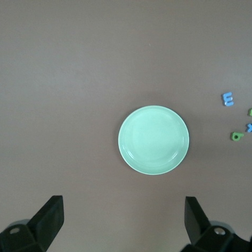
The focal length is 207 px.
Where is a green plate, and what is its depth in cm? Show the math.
Location: (154, 139)
Endpoints: (118, 140), (189, 140)
Size in the image = 189 − 118 = 71 px
Real size ≈ 20.1 cm
Distance = focal length × real size / size in the image = 207 × 20.1 / 71 = 58.6 cm
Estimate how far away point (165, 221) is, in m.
0.652
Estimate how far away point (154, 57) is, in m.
0.572
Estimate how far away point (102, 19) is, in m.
0.555
